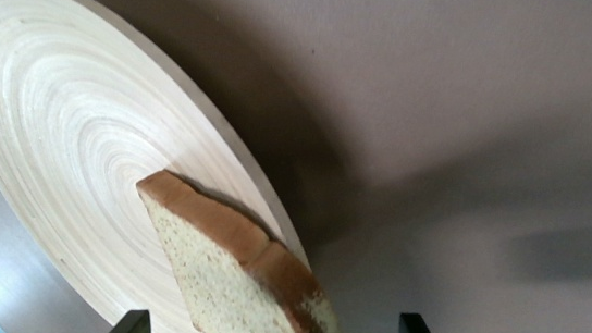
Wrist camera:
Query: If you read the photo like a line of English text, does the plate near 53,145 come before or after the middle?
A) after B) before
Result: B) before
Query: To push the plate near 53,145 aside, should the gripper travel along the left or right part of the frame?
A) left B) right
Result: A) left
